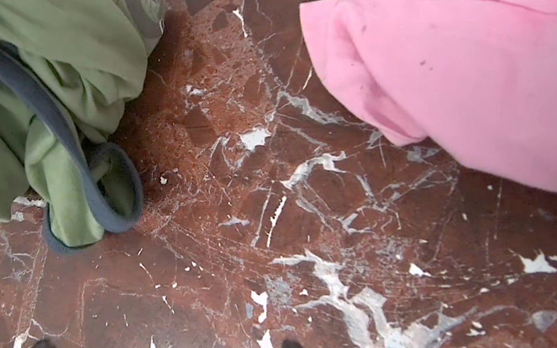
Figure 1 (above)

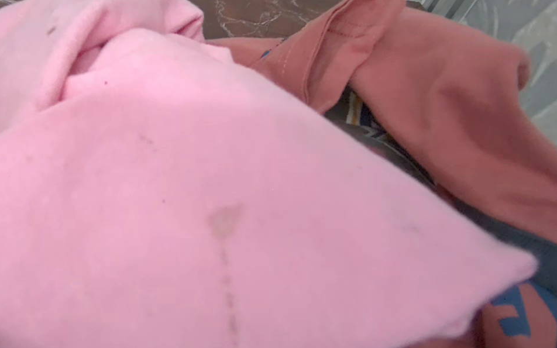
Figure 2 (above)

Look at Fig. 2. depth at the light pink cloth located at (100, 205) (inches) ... 4
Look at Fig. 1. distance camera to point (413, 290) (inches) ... 10
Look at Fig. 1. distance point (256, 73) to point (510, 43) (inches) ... 6
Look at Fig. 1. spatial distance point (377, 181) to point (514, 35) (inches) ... 4
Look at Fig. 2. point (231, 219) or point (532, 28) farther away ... point (532, 28)
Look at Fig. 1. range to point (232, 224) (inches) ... 11
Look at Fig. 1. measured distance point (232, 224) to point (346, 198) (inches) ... 3
